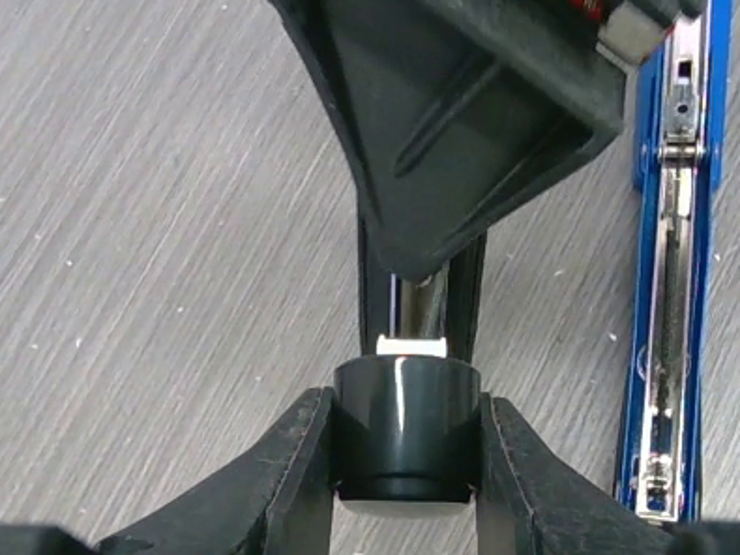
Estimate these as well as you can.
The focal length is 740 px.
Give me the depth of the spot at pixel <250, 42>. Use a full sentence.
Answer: The range from the camera to the spot at pixel <250, 42> is 0.379 metres.
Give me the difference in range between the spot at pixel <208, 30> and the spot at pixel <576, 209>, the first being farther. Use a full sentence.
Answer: Taking the spot at pixel <576, 209> as the reference, the spot at pixel <208, 30> is farther away by 0.095 metres.
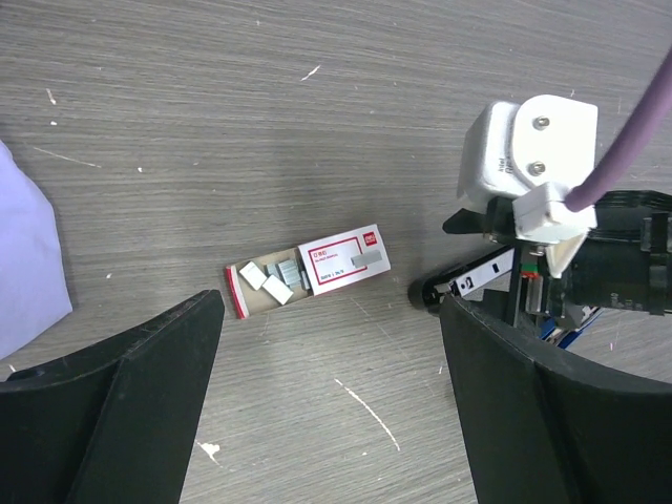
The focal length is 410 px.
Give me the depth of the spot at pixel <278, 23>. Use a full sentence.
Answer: The range from the camera to the spot at pixel <278, 23> is 0.335 metres.
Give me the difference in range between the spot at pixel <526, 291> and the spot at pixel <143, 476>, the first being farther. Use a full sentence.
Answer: Taking the spot at pixel <143, 476> as the reference, the spot at pixel <526, 291> is farther away by 0.107 metres.
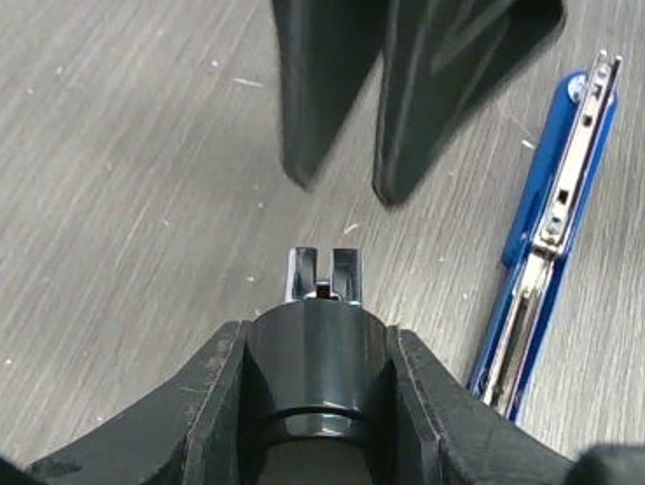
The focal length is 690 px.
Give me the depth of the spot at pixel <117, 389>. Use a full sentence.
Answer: The range from the camera to the spot at pixel <117, 389> is 0.320 metres.
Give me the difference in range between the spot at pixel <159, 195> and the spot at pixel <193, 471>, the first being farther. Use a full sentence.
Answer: Taking the spot at pixel <193, 471> as the reference, the spot at pixel <159, 195> is farther away by 0.287 metres.
